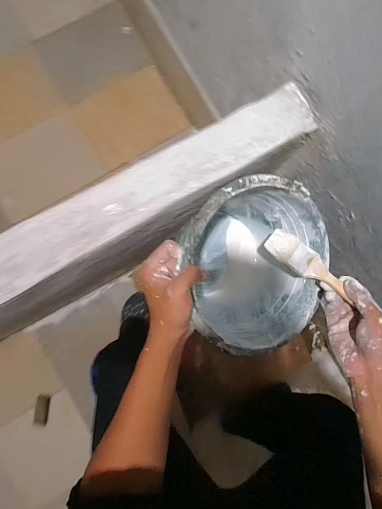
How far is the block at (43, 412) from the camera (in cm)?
107.1
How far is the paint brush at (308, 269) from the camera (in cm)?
45.7
